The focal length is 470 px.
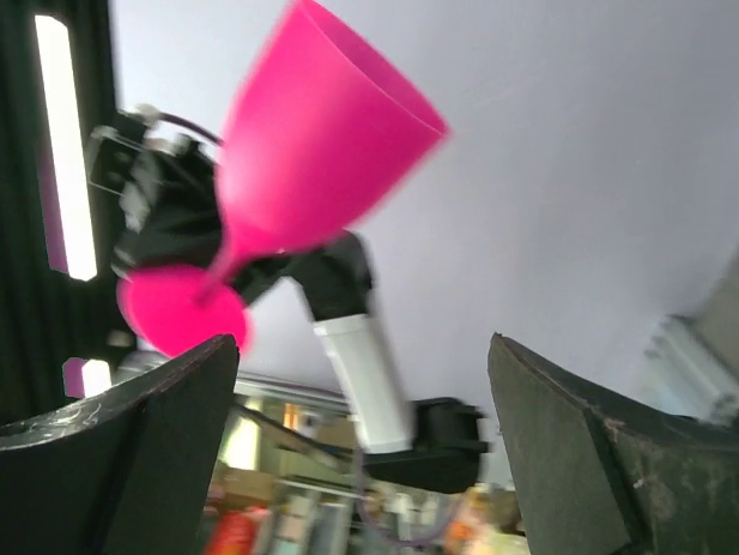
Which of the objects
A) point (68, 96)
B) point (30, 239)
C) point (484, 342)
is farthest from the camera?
point (30, 239)

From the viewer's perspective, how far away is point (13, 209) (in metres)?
2.055

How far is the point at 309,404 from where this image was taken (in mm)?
913

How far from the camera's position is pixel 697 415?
0.658 metres

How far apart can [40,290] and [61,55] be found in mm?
1097

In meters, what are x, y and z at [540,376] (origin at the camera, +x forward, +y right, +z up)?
(0.105, 0.039, -0.022)

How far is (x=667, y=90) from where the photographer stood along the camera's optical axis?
63.8 centimetres

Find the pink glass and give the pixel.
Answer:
[315, 138]

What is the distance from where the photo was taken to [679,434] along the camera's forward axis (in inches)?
2.71

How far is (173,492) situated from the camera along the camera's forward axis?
0.326ft

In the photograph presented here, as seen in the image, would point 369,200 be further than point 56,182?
No

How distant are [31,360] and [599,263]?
2660 millimetres

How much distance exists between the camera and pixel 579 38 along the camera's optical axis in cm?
62.0

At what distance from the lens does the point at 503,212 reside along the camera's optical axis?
73.1 cm

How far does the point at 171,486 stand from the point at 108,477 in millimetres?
26

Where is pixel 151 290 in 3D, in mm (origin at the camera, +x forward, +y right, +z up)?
(255, -119, -7)

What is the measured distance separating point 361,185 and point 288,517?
12.932 feet

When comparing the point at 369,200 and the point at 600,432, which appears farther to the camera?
the point at 369,200
